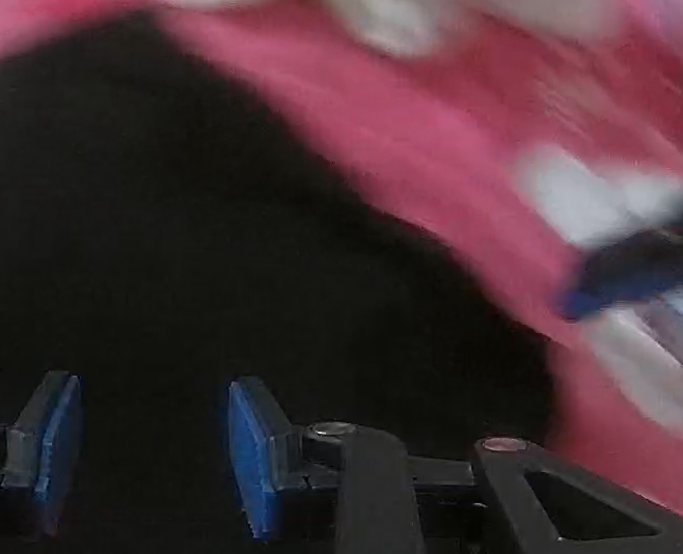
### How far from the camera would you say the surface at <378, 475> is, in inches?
About 3.8 inches

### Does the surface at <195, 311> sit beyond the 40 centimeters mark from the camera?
No

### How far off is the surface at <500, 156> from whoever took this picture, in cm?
About 43.4 centimeters

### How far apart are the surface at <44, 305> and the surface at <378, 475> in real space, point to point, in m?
About 0.159 meters

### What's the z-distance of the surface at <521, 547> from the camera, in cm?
About 7.9 centimeters

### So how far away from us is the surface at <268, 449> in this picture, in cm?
About 11.0 centimeters

